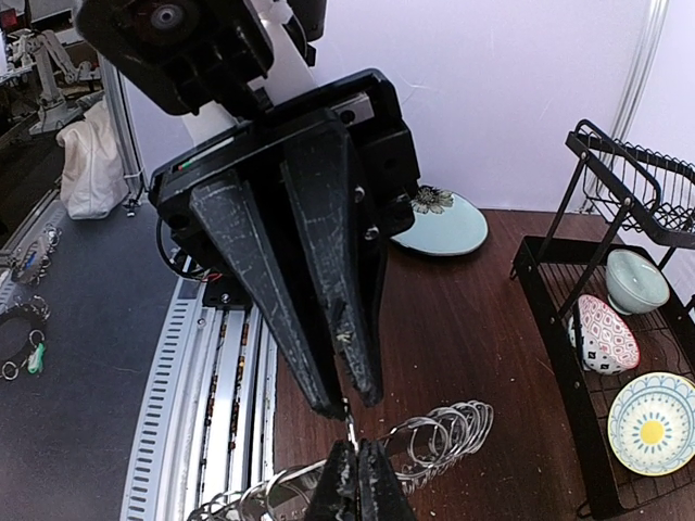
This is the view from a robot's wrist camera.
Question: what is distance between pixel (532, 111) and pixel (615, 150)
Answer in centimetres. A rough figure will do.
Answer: 38 cm

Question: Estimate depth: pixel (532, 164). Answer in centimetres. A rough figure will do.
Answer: 71 cm

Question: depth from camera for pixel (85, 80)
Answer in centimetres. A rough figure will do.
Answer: 84 cm

